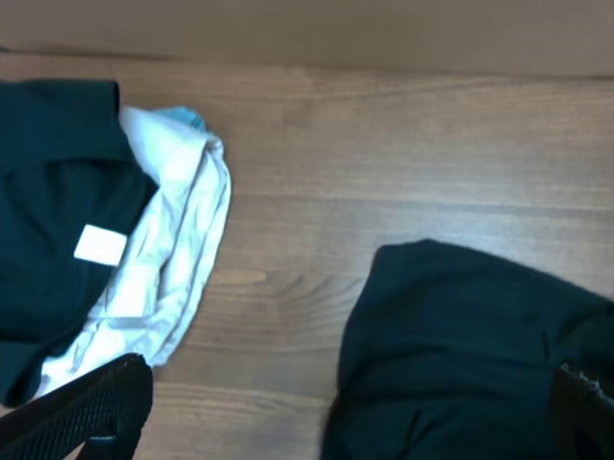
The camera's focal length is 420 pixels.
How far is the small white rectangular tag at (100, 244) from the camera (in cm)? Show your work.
Real size: about 2.8 cm
Opposite edges: (96, 262), (105, 229)
Size in the image = sqrt((105 - 96)^2 + (262 - 229)^2) = 34 px
Distance from the camera = focal length * real size / size in the image = 420 * 2.8 / 34 = 34.6 cm
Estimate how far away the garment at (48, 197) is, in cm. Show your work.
Real size: about 23.7 cm
Opposite edges: (48, 81), (48, 354)
Size in the image = 354 - 81 = 273 px
Distance from the camera = focal length * real size / size in the image = 420 * 23.7 / 273 = 36.5 cm
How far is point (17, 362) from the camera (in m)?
0.315
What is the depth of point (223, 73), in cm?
50.4
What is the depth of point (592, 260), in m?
0.450
